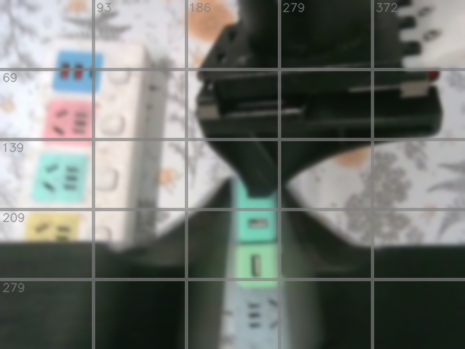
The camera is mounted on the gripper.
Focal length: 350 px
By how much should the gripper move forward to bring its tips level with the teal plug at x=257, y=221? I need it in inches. 0.9 inches
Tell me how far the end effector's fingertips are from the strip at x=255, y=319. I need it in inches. 5.5 inches
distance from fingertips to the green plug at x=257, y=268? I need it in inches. 3.2 inches
